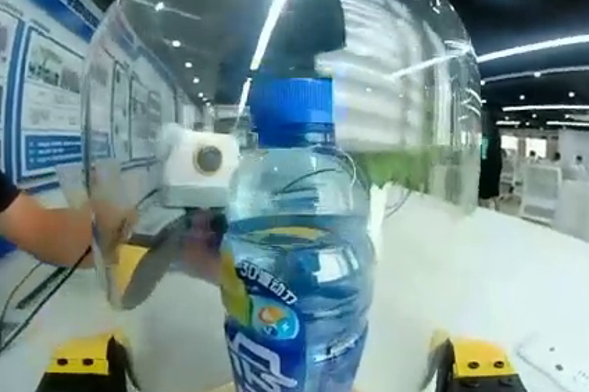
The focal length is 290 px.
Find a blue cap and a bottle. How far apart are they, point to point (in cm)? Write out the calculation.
Blue cap: at (292, 109), depth ≈ 10.3 cm
Bottle: at (299, 250), depth ≈ 10.0 cm
Gap in the image plane ≈ 5.0 cm
Depth gap = 10.3 - 10.0 = 0.3 cm
Distance = sqrt(gap in the image plane^2 + depth gap^2) = sqrt(5.0^2 + 0.3^2) = 5.0 cm
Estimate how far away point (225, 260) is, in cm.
11.2
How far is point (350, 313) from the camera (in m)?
0.108
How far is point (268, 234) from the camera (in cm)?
10.3
